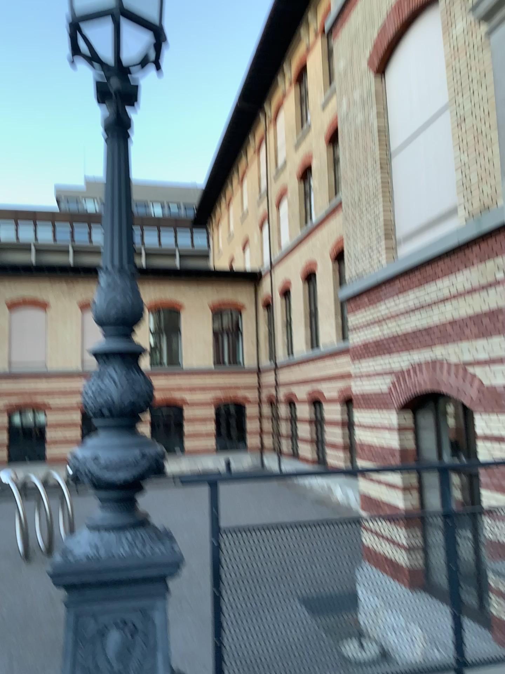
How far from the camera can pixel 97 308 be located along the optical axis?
2.36m

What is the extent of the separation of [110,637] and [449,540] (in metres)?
1.51

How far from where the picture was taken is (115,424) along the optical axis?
86.1 inches

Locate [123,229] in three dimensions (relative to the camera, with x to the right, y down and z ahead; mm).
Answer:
(-543, -428, 2371)

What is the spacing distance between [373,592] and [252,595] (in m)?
0.55

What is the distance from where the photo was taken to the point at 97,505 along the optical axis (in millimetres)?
2164

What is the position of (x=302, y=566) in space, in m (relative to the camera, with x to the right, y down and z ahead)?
(0.22, 1.01, 2.38)

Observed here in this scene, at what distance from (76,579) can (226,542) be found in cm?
62

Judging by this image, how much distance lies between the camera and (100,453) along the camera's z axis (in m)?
2.13

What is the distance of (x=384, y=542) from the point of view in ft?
8.23

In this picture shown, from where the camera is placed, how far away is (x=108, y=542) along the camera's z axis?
207cm

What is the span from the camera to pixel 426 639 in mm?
2432

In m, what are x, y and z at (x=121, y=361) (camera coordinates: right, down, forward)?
(-0.53, 0.13, 2.27)

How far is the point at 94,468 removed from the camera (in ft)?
6.96

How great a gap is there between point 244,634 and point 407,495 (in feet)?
3.05

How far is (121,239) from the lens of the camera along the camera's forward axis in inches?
93.0
